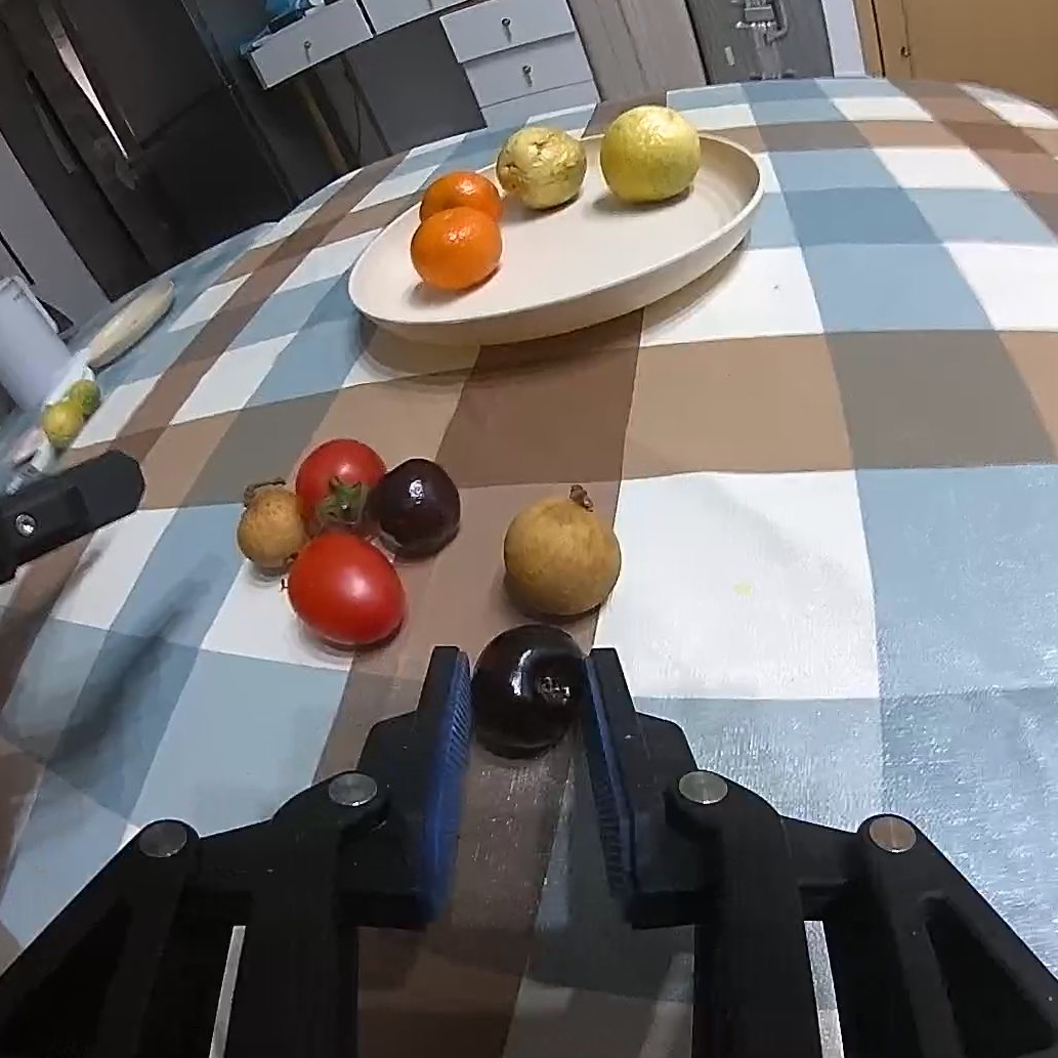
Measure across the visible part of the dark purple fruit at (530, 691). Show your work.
True size ≈ 2.8 cm
Edges: (530, 624), (530, 755)
Apparent size = 755 - 624 = 131 px
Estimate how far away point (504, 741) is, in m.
0.126
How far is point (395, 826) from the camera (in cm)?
7.6
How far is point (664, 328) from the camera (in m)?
0.217
